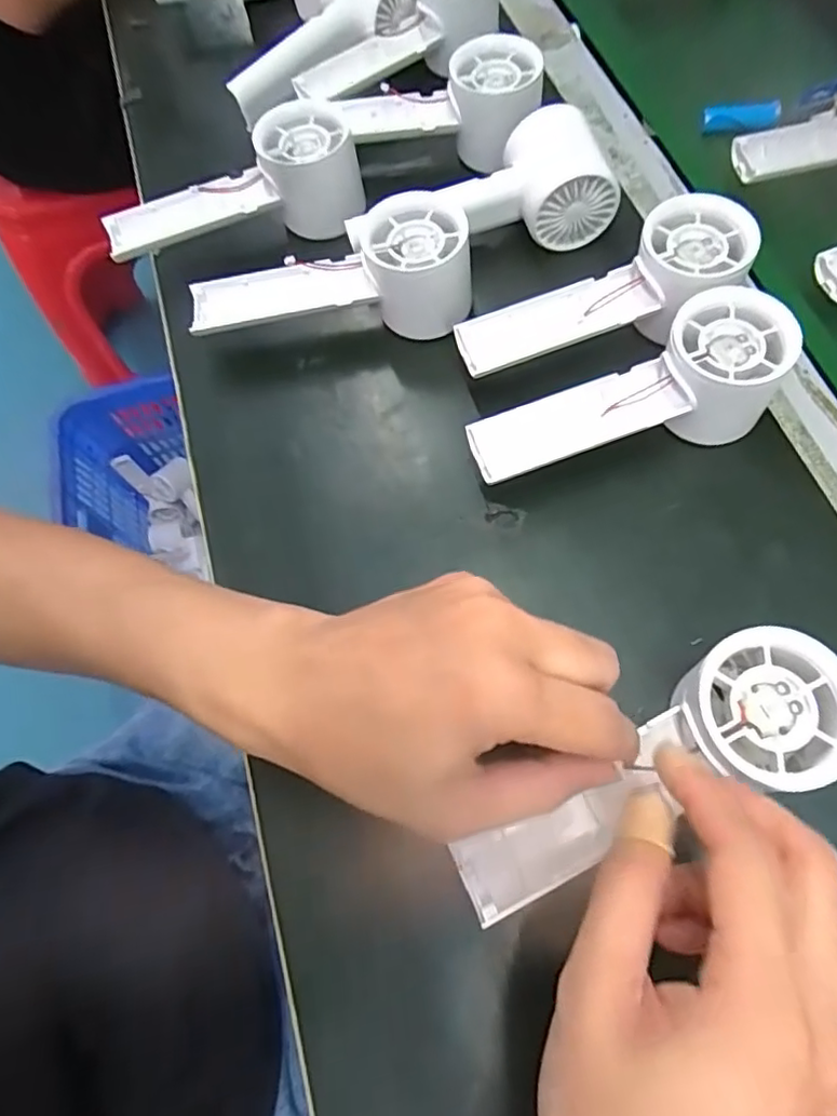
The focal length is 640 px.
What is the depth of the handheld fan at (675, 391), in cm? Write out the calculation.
Edges: (488, 486), (792, 313)
Real size ≈ 17.4 cm
Size in pixels = √((792 - 488)² + (486 - 313)²) = 350 px
Distance = focal length × real size / size in pixels = 640 × 17.4 / 350 = 31.8 cm
